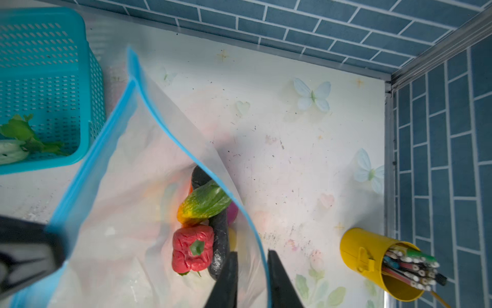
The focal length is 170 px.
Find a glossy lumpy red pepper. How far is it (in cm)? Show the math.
Pixel: (192, 240)
Opposite edges: (173, 248), (212, 249)
Apparent span = sqrt((212 - 173)^2 + (249 - 248)^2) = 39 px
Physical span: about 4.8 cm
Depth = focal length * physical span / apparent span = 170 * 4.8 / 39 = 20.9 cm
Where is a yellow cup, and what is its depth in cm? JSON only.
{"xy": [364, 246], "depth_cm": 34.7}
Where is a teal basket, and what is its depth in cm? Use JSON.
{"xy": [50, 68], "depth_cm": 38.3}
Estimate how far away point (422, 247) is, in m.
0.424
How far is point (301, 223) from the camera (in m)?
0.409
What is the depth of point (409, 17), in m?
0.366
